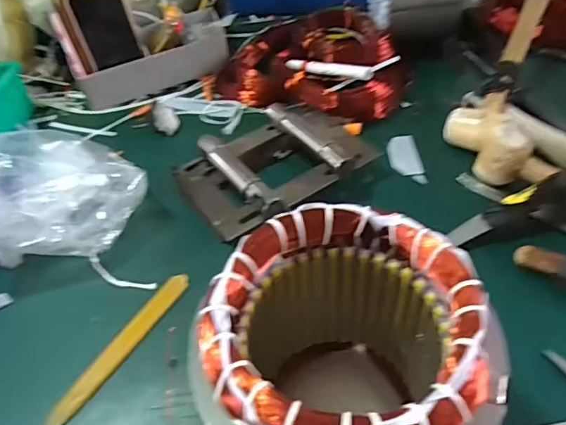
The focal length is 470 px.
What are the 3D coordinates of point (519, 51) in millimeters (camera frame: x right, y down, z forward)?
(295, -202, 595)

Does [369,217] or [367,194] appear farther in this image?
[367,194]

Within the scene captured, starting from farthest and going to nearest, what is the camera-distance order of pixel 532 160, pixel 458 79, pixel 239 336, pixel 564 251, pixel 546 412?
1. pixel 458 79
2. pixel 532 160
3. pixel 564 251
4. pixel 546 412
5. pixel 239 336

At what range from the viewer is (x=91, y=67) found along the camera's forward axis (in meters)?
0.671

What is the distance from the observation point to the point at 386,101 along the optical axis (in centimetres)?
63.6

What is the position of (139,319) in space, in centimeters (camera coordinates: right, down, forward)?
(-13.1, 9.8, 43.1)

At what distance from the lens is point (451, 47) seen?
2.334 ft

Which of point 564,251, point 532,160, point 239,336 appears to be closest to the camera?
point 239,336

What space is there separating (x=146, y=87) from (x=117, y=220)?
29.6cm

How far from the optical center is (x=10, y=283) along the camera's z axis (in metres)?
0.480

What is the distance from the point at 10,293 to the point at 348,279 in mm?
341

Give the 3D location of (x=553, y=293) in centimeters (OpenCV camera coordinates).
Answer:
(23.1, 6.9, 40.8)

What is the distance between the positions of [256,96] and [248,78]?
28mm

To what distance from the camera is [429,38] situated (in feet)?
2.268

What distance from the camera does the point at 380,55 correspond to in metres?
0.682

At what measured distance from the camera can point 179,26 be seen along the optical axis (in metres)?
0.672

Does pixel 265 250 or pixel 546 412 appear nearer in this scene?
pixel 265 250

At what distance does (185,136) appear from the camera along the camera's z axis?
0.633m

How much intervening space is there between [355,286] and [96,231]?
0.272 m

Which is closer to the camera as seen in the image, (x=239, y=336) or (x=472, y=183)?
(x=239, y=336)

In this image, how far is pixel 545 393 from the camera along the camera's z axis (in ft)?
1.197

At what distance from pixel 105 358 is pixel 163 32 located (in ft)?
1.533

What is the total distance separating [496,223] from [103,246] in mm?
397
